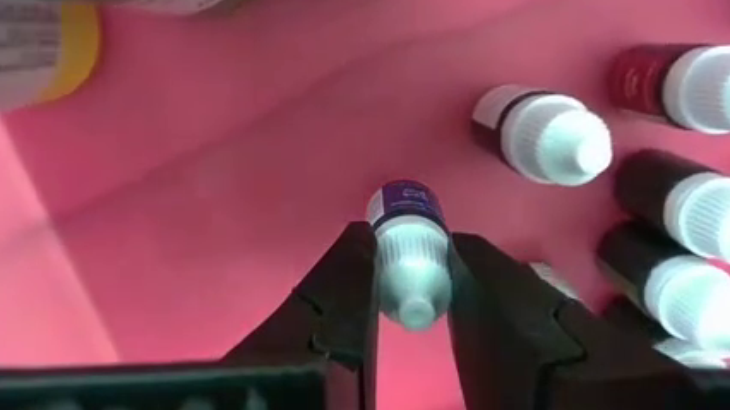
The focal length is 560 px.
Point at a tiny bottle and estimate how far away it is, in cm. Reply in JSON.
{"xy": [715, 90], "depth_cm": 10.5}
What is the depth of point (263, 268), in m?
0.149
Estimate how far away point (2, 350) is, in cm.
14.9
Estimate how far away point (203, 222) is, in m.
0.145
